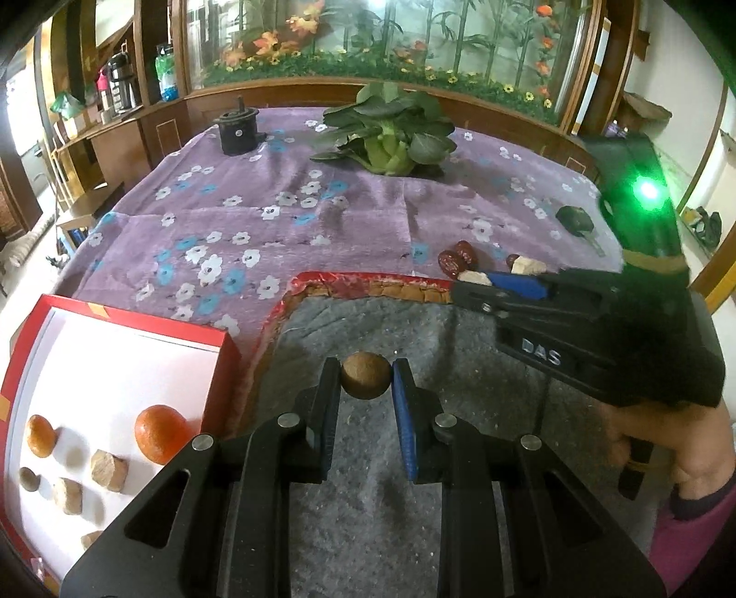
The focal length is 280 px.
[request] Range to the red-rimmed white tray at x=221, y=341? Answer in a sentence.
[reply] From the viewpoint of this photo, the red-rimmed white tray at x=221, y=341 is 15.1 centimeters away.
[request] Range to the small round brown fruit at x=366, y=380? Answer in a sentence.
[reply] From the viewpoint of this photo, the small round brown fruit at x=366, y=380 is 10.7 centimeters away.
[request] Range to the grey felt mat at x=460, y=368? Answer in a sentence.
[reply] From the viewpoint of this photo, the grey felt mat at x=460, y=368 is 17.5 centimeters away.
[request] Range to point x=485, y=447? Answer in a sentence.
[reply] From the viewpoint of this photo, point x=485, y=447 is 6.9 centimeters away.
